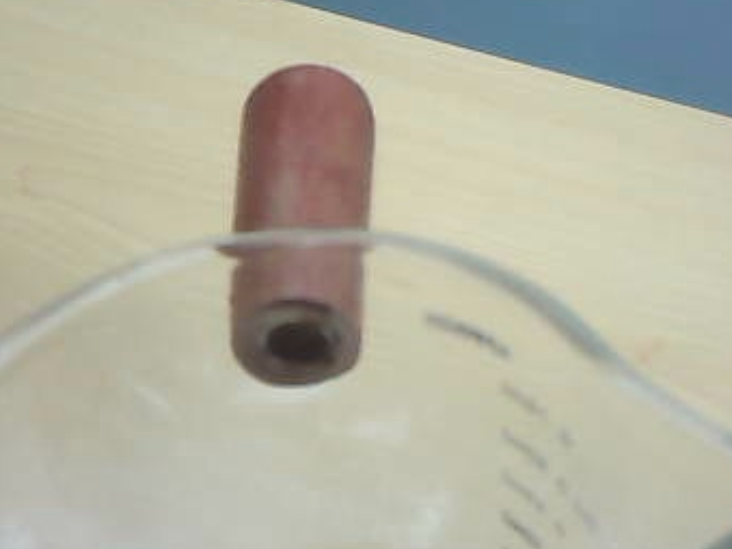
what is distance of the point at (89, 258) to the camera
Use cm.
Approximately 37.6 centimetres
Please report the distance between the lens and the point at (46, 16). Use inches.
Approximately 20.2 inches
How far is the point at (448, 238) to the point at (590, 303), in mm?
Approximately 64 millimetres
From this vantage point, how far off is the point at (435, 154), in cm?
Approximately 44.8 centimetres
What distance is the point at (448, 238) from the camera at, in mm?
Approximately 403 millimetres
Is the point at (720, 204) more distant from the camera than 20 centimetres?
Yes
